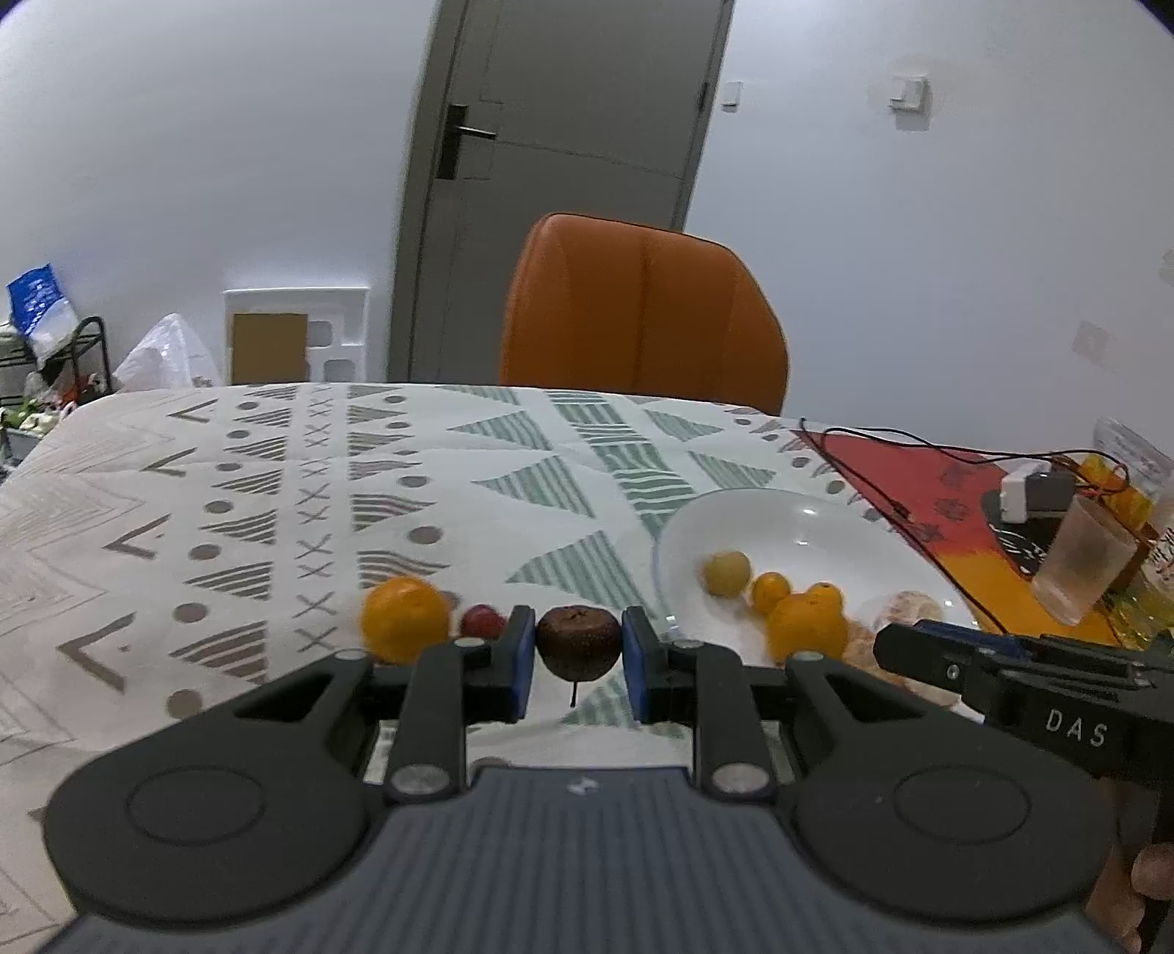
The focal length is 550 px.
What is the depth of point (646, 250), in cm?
78.1
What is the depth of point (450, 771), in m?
0.06
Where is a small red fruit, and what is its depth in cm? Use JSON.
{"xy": [483, 622], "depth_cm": 23.2}
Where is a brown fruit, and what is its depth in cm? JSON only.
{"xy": [578, 644], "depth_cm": 13.4}
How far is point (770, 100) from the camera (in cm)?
117.1
